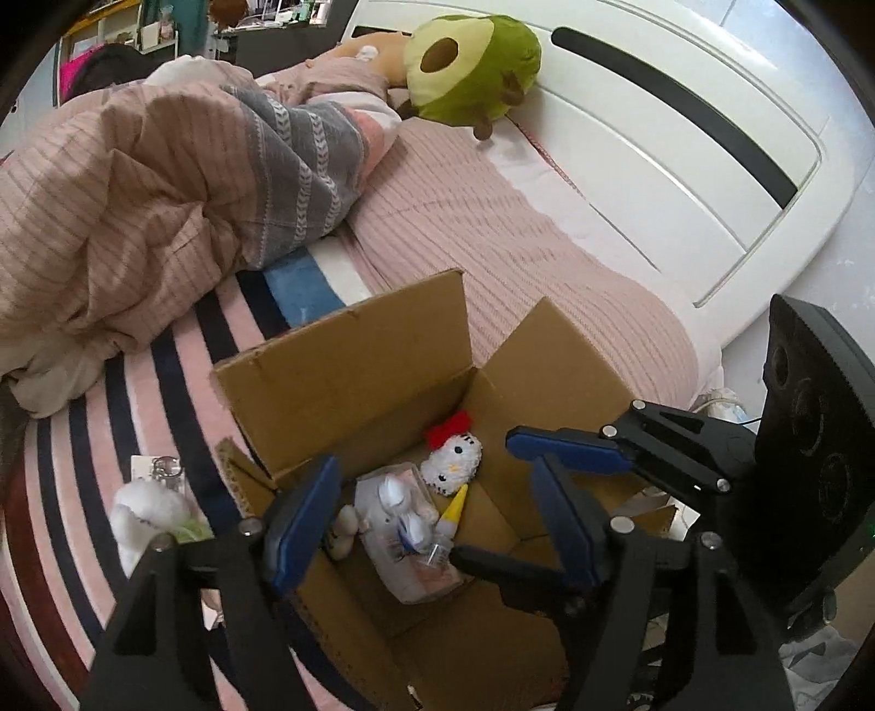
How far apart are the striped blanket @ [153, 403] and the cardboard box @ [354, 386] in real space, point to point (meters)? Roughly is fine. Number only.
0.25
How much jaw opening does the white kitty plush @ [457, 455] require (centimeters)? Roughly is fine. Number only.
5
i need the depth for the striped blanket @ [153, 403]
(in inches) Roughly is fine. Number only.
10
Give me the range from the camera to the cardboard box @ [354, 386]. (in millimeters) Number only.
175
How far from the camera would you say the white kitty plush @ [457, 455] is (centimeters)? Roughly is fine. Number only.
26
